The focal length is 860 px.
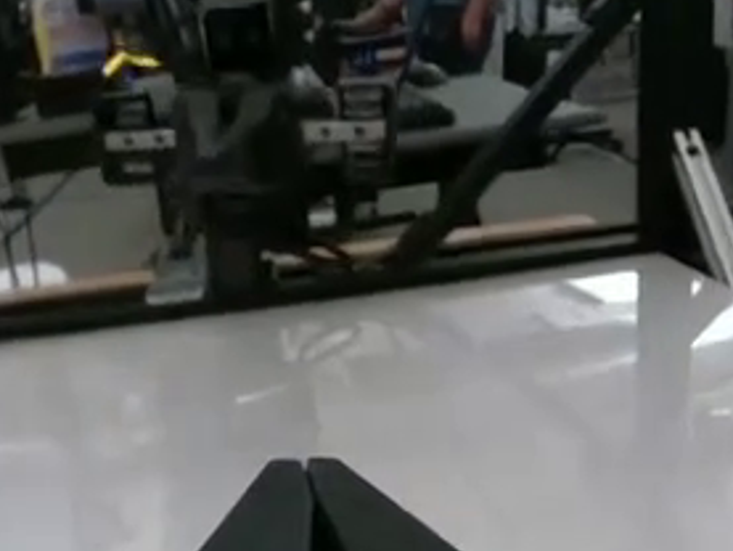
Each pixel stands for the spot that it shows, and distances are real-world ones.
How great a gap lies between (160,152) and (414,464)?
237mm

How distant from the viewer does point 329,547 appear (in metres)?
0.083

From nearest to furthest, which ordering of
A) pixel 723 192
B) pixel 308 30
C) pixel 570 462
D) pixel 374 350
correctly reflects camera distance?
pixel 570 462 < pixel 308 30 < pixel 374 350 < pixel 723 192

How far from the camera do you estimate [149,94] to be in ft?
1.686

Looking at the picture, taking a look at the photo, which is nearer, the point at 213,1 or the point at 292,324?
the point at 213,1

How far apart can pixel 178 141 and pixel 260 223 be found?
9.94 inches

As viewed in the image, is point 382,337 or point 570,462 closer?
point 570,462

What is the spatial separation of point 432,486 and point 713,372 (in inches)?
8.24

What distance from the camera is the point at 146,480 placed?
477mm

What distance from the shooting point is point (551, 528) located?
41.1cm

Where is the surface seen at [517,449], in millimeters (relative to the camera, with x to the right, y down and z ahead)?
(81, 97, 484)

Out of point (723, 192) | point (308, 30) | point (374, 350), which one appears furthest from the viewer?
point (723, 192)

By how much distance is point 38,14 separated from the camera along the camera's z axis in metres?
1.226

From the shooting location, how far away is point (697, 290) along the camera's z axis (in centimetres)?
69.7

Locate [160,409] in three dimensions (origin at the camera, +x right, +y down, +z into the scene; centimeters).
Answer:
(-14.1, 9.1, 56.9)

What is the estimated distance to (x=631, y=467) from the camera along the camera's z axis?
45.9 centimetres

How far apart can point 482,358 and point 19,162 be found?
2.411ft

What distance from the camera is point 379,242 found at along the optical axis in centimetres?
82.2

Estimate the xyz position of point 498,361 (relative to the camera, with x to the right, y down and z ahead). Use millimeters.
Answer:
(87, 59, 599)

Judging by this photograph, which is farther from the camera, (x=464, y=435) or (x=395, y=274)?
(x=395, y=274)

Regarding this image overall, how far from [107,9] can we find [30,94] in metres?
0.241

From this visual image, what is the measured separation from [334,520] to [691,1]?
73.0 centimetres

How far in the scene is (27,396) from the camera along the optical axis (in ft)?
1.989
